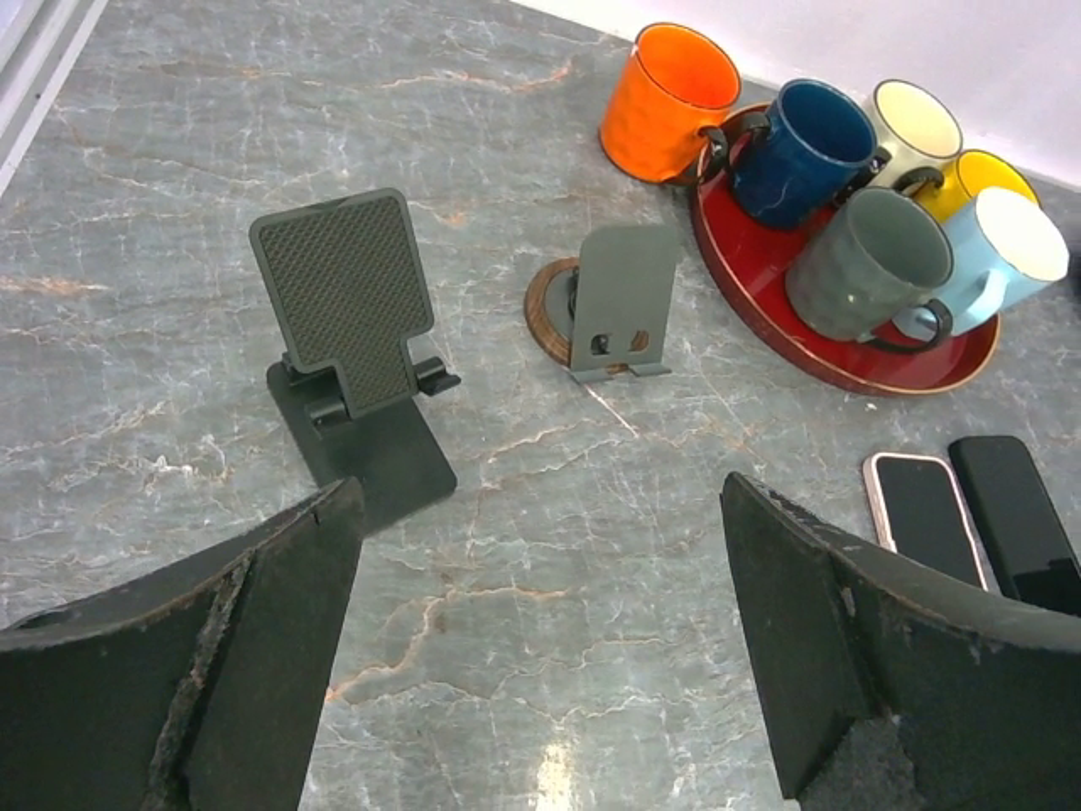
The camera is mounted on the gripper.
I'm about to grab the grey stand near (610, 308). How wide is it? (in mm) It measures about 84 mm.
what is distance of the grey stand near (610, 308) to the camera
(in mm) The camera is 417 mm from the grey stand near (610, 308).
